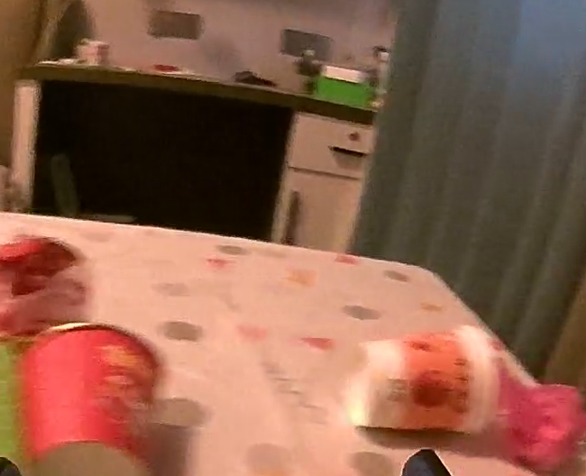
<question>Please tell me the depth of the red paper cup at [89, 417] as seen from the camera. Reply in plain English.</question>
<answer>20.4 centimeters, roughly.</answer>
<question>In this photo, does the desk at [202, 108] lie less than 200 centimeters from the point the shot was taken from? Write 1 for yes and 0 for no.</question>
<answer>1</answer>
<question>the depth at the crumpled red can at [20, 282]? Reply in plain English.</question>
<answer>It's roughly 28.4 centimeters from the lens.</answer>
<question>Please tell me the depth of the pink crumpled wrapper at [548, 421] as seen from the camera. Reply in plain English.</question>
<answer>It's 31.4 centimeters away.</answer>
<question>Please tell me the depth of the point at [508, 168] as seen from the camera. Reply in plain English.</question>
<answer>Approximately 76.8 centimeters.</answer>
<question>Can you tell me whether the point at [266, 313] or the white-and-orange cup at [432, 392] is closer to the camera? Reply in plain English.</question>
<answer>Pretty sure it's the white-and-orange cup at [432, 392].</answer>
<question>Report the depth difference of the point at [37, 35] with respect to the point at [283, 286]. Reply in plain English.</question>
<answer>The gap is 96.2 centimeters.</answer>
